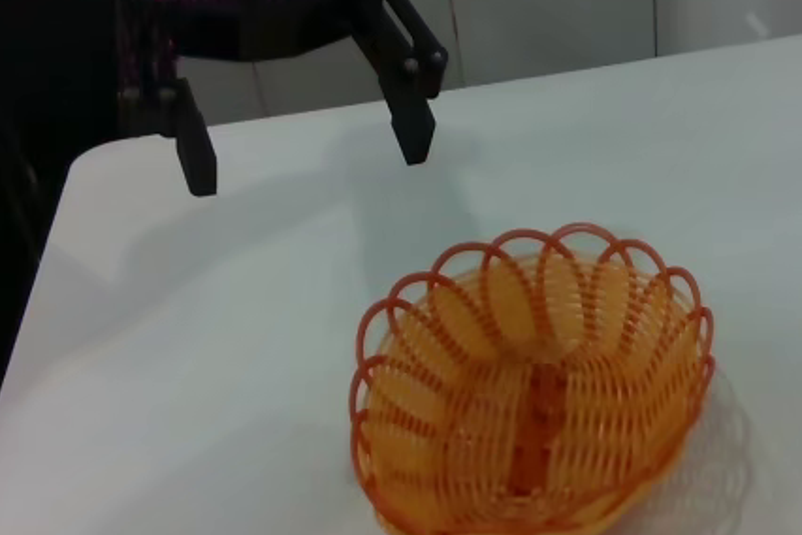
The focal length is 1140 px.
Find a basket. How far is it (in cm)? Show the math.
Location: (528, 394)
Edge pixels: (351, 396), (703, 396)
Size in pixels = 703 - 351 = 352 px
Physical size ~ 15.5 cm
Depth = focal length * physical size / size in pixels = 1140 * 15.5 / 352 = 50.2 cm
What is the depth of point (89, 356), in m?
0.535
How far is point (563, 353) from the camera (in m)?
0.497
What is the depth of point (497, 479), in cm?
44.3
